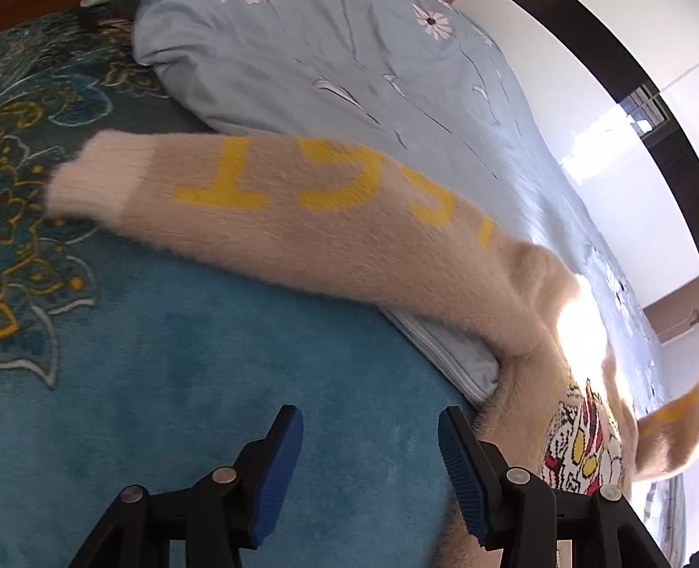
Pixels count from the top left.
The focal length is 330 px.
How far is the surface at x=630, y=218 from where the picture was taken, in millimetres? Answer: Roughly 1299 mm.
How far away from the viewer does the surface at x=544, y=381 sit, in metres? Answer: Roughly 0.211 m.
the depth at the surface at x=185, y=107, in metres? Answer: Roughly 0.213 m.
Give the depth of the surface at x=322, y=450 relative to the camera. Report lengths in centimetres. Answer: Roughly 14.4 cm.
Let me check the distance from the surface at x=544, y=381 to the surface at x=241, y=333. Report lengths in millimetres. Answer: Roughly 214 mm.
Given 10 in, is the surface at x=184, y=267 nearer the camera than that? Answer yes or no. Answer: Yes.
